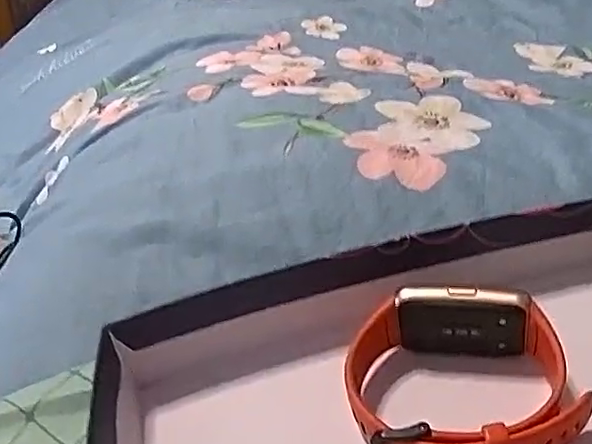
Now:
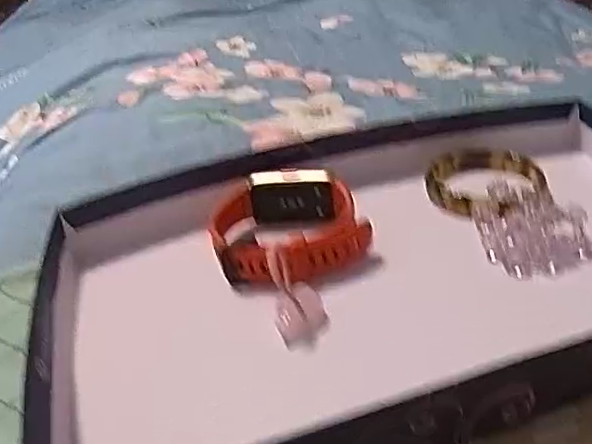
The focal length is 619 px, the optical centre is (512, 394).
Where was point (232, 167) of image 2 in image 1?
[362, 261]
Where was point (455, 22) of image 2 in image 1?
[565, 8]
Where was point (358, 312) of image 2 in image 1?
out of view
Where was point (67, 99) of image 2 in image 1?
[128, 87]
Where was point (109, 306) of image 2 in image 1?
out of view
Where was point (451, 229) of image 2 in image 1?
out of view
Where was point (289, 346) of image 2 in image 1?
out of view
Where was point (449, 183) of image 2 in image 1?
out of view
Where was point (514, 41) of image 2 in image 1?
out of view
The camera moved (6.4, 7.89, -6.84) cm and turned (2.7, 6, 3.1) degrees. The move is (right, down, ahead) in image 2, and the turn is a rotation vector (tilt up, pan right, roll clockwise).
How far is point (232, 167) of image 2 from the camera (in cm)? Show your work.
Match in image 1: (362, 261)
Lens distortion: too large to triangulate
Depth ≈ 26.4 cm
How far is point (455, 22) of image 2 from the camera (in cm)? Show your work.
Match in image 1: (565, 8)
Lens distortion: too large to triangulate
Depth ≈ 96.9 cm
